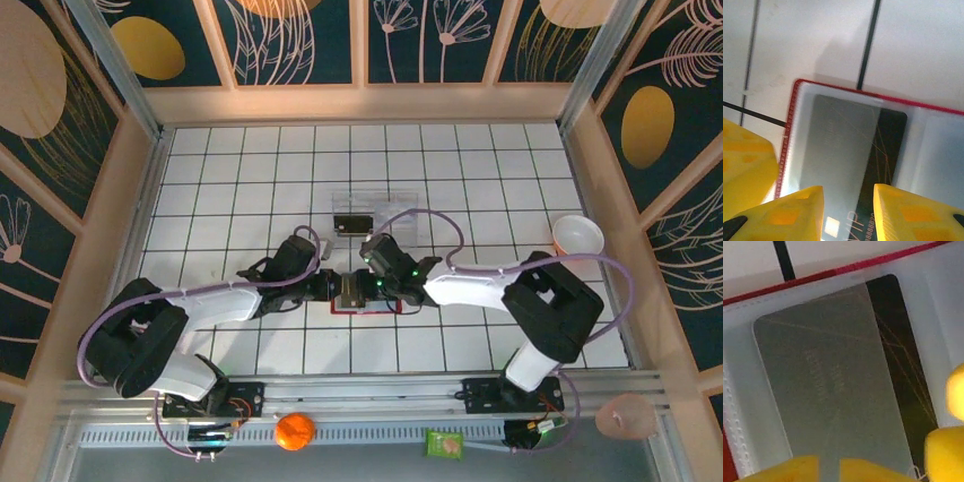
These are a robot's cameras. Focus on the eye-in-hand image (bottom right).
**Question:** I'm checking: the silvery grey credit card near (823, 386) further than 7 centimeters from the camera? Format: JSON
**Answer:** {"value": true}

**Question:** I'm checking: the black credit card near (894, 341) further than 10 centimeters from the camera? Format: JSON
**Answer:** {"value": true}

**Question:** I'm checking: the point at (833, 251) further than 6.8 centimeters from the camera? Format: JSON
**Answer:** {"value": true}

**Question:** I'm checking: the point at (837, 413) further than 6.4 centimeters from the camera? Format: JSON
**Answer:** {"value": true}

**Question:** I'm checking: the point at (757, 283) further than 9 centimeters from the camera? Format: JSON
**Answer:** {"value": true}

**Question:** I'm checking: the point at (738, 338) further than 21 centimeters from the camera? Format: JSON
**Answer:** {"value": false}

